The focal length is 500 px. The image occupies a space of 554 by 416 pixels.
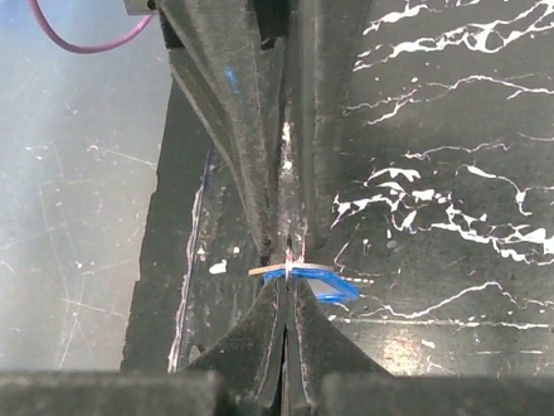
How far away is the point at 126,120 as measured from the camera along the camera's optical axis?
0.504m

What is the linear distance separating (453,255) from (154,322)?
239mm

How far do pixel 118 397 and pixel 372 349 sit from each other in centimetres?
30.3

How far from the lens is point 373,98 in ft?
1.250

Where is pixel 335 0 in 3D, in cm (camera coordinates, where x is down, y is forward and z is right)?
(-4.8, 11.4, 1.4)

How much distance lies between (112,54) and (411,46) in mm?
336

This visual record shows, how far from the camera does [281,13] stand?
0.164 m

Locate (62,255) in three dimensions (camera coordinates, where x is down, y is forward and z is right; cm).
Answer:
(4.6, 47.9, -20.6)

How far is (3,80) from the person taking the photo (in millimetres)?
645

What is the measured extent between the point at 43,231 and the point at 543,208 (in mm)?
452

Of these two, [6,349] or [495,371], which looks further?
[6,349]

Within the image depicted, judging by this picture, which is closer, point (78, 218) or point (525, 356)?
point (525, 356)

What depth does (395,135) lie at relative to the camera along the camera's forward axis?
361mm

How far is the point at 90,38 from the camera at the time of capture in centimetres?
58.6

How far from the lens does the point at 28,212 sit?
526 mm

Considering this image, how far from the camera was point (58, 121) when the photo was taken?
0.557 meters

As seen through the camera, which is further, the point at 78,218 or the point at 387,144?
the point at 78,218

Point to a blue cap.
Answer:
[324,286]
